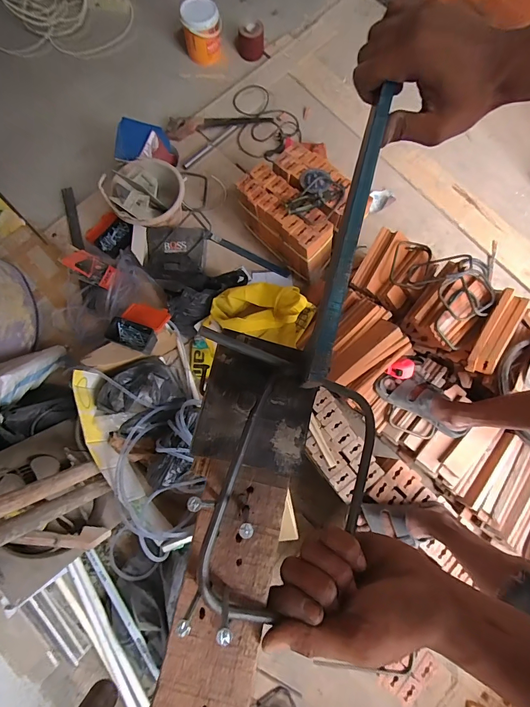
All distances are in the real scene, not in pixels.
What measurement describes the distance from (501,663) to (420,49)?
43.0 centimetres

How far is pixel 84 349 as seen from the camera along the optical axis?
1.192 metres

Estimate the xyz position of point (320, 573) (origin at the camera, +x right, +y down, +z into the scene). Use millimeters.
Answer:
(37, 147, 234)

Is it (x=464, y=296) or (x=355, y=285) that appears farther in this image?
(x=355, y=285)

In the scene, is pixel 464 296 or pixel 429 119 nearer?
pixel 429 119

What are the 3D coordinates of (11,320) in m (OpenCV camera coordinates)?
(-0.791, -0.103, 1.097)

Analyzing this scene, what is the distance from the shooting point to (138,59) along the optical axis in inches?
58.74

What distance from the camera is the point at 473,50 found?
261mm

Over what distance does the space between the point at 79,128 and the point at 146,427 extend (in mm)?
1422

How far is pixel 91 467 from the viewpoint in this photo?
0.918 metres

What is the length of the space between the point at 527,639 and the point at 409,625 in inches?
4.01

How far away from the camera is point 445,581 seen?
0.250 meters

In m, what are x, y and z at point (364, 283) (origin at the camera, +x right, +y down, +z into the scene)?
(0.293, -0.207, 1.038)

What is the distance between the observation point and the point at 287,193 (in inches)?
44.23

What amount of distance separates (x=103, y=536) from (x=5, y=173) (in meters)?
1.431

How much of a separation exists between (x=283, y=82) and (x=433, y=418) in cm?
148.8

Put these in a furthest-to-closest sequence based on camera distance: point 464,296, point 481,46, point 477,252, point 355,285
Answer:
point 477,252 → point 355,285 → point 464,296 → point 481,46

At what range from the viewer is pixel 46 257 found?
1274 mm

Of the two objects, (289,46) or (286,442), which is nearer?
(286,442)

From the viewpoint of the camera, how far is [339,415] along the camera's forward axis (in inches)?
37.98

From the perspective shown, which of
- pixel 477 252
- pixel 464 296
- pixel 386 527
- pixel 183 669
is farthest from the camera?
pixel 477 252

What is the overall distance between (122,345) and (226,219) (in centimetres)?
62.7

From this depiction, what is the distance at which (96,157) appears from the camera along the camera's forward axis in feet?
4.996
